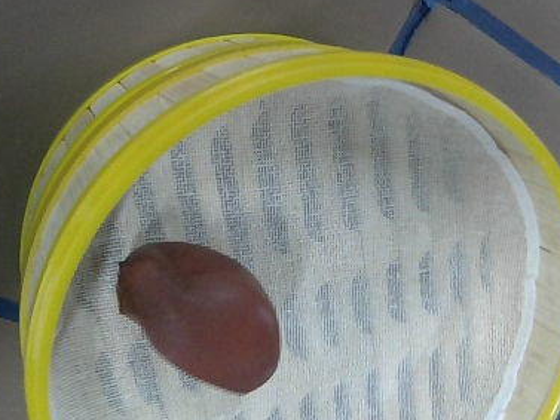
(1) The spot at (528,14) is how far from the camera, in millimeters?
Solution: 384
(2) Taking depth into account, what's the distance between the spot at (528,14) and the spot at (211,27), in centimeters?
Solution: 17.5
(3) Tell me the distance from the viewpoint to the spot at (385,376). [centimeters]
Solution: 30.8
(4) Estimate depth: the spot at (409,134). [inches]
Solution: 10.8
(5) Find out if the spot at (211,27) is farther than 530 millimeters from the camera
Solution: nope
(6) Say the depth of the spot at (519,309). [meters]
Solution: 0.314
